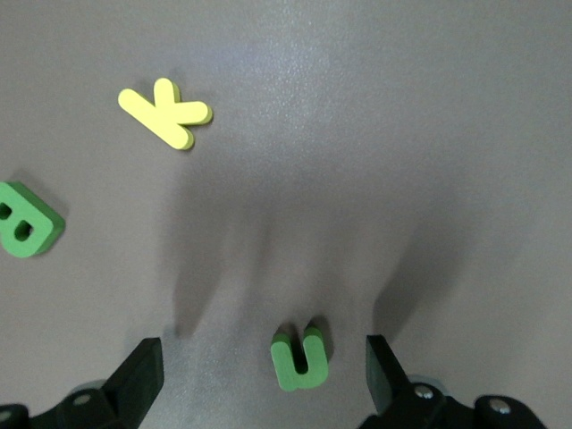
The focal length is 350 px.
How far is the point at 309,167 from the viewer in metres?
0.145

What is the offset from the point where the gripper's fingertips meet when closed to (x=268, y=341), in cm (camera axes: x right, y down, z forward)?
(0.2, -0.3, -0.7)

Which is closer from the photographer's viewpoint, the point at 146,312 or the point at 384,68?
the point at 384,68

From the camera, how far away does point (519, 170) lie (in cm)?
14.0

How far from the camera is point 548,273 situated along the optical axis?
5.71 inches

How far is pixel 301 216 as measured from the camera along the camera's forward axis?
0.148 meters

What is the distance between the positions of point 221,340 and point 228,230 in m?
0.051

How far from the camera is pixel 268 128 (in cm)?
14.4

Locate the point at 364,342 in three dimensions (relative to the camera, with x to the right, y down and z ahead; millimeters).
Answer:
(34, 57, 154)

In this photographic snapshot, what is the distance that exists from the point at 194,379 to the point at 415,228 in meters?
0.122

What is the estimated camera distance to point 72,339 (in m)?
0.162

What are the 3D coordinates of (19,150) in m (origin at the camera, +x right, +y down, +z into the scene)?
(-0.119, -0.029, 0.152)

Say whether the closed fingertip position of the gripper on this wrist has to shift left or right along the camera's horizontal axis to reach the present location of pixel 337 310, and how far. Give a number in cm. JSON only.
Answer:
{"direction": "right", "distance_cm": 3.3}

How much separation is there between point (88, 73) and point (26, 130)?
3.8cm

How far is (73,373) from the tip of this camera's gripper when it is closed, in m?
0.093

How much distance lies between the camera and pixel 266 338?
0.514 ft

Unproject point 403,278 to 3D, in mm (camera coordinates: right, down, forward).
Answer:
(50, 27, 149)

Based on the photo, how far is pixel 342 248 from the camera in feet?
0.488

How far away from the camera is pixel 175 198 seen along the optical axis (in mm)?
150

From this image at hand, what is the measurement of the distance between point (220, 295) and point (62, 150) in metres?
0.094

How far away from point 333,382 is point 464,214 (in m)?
0.094

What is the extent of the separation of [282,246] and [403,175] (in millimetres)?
59

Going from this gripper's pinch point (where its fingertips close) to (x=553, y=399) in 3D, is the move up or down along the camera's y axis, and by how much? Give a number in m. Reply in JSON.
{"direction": "down", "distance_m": 0.022}
